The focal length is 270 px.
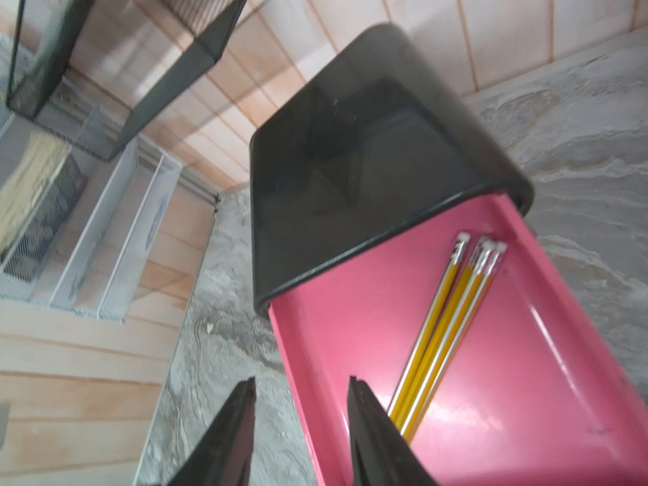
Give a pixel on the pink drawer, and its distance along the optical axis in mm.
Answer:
[540,337], 166 mm

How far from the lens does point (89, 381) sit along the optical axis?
0.48 m

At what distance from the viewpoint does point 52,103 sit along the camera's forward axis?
39.2 cm

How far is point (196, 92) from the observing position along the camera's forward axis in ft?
1.54

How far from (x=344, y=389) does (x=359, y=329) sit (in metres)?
0.04

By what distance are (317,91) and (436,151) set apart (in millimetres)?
155

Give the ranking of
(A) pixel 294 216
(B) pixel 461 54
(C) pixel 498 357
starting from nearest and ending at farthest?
(C) pixel 498 357, (A) pixel 294 216, (B) pixel 461 54

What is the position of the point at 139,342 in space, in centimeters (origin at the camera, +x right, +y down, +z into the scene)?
(-39.9, 20.0, 56.0)

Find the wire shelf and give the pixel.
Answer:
(99,252)

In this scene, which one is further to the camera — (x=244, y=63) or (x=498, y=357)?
(x=244, y=63)

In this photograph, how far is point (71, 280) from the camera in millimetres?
432

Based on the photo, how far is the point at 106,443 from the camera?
492 mm

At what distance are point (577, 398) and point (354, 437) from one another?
0.15 m

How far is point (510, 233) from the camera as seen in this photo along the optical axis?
0.527 ft

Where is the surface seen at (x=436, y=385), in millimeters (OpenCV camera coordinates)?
(72, 86, 184)

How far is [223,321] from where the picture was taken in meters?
0.52

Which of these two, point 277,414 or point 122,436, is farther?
point 122,436

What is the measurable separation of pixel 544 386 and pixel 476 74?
1.221 ft

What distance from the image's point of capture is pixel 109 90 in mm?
456
